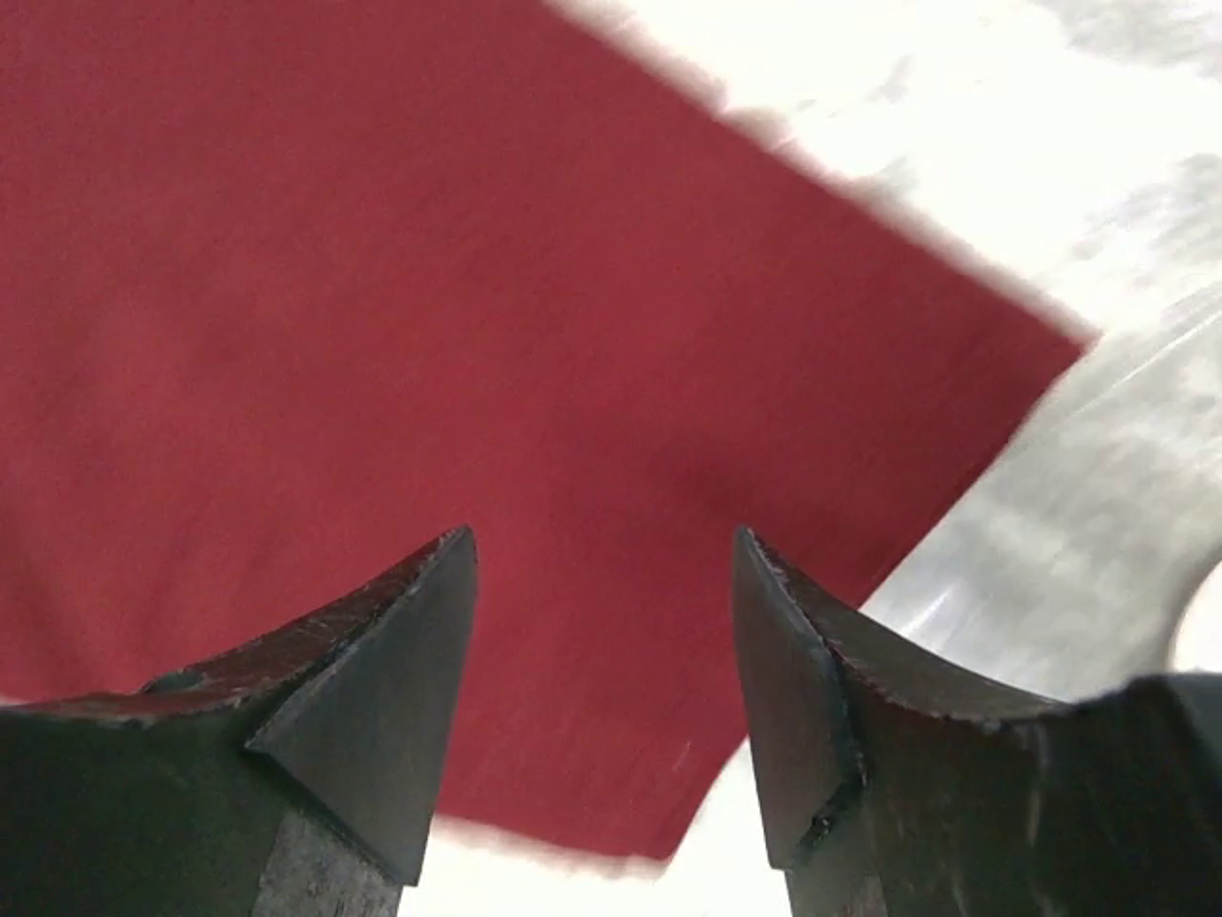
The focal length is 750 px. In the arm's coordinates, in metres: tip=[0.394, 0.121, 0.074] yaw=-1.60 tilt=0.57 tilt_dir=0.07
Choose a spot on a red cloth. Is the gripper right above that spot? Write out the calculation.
Red cloth: at (371, 276)
Going straight down, the gripper lands at: (624, 452)
Error right in the picture: about -0.066 m
Error up in the picture: about 0.048 m
Picture right, in the arm's axes = (cos(yaw), sin(yaw)) = (cos(-1.60), sin(-1.60)) = (-0.029, -1.000)
Picture up, in the arm's axes = (-sin(yaw), cos(yaw)) = (1.000, -0.029)
Move = error right * picture right + error up * picture up = -0.066 * (-0.029, -1.000) + 0.048 * (1.000, -0.029) = (0.050, 0.065) m
Target = tip + move = (0.394, 0.121) + (0.050, 0.065) = (0.444, 0.186) m
Length of the move = sqrt(0.050^2 + 0.065^2) = 0.082 m
Lined up (within 0.02 m)? 0.082 >= 0.02, so no
